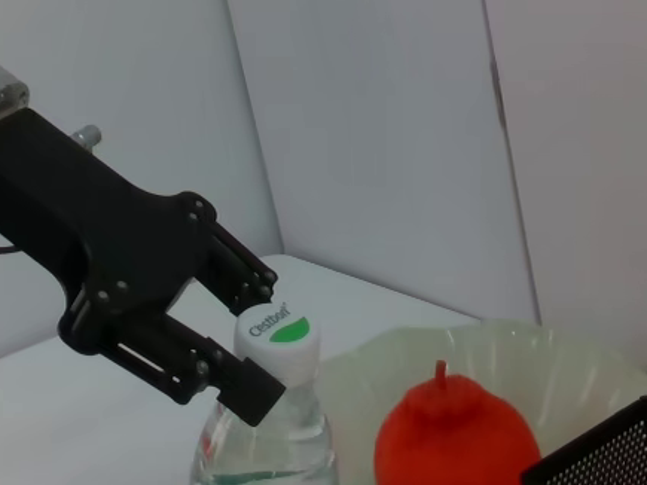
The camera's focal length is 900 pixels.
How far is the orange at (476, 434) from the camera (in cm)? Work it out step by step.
True size ≈ 7.9 cm
Endpoints: (378, 434), (531, 434)
Apparent size = 531 − 378 = 153 px
Distance = focal length × true size ÷ apparent size = 900 × 7.9 ÷ 153 = 46.5 cm
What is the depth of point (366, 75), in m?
0.751
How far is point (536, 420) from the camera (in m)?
0.531
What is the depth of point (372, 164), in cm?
78.6
